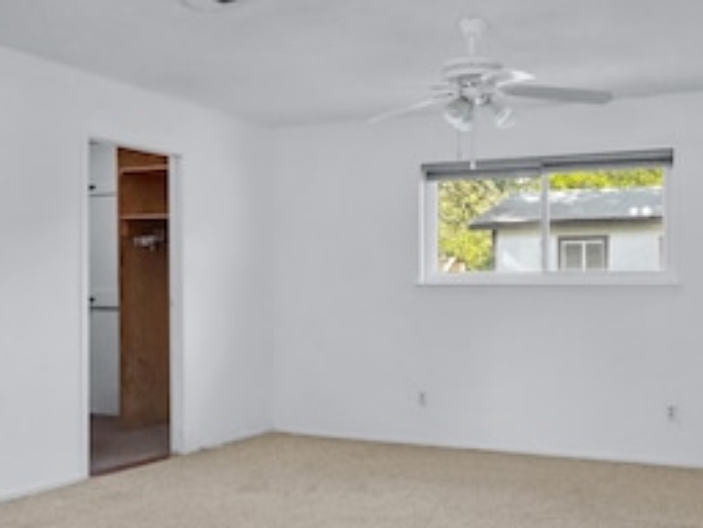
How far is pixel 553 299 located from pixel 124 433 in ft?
11.6

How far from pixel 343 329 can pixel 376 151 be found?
1.33m

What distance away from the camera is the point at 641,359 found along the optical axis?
5006mm

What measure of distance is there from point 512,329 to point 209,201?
7.45ft

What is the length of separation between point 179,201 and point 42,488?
2006mm

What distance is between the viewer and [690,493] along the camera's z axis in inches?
163

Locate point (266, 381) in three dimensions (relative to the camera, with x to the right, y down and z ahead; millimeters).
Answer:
(-618, 910, 6327)

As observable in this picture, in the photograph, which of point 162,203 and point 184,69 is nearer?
point 184,69

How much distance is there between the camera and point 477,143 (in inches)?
221

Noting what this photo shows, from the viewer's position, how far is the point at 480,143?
18.4 ft

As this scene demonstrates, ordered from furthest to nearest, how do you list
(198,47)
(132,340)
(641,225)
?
(132,340)
(641,225)
(198,47)

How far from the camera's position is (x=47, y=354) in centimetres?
465

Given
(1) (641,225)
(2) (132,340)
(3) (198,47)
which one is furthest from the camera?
(2) (132,340)

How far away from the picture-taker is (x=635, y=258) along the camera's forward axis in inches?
204

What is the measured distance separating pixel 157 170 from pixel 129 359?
1.58 meters

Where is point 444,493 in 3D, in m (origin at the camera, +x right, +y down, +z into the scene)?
(0.51, 1.24, 4.32)

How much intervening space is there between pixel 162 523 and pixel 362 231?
2.76 metres

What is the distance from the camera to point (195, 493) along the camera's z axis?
14.6ft

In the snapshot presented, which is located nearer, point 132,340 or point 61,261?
point 61,261

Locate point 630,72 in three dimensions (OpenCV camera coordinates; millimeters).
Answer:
(1609, -1092, 4559)

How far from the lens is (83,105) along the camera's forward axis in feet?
16.2

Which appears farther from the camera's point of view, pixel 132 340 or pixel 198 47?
pixel 132 340

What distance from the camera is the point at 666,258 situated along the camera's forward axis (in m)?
5.03
